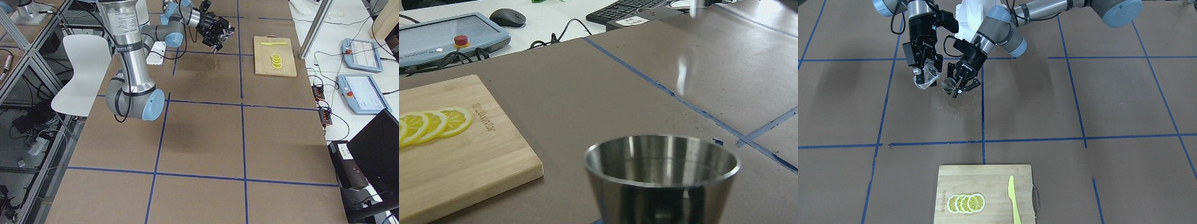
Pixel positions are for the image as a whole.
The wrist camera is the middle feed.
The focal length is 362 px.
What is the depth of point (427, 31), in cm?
90.7
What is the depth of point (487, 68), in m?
0.593
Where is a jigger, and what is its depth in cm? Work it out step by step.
Location: (661, 201)
Endpoints: (596, 204), (725, 204)
Apparent size = 725 - 596 = 129 px
Actual size ≈ 3.9 cm
Depth = focal length × actual size / apparent size = 362 × 3.9 / 129 = 10.9 cm
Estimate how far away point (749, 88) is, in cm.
58.0
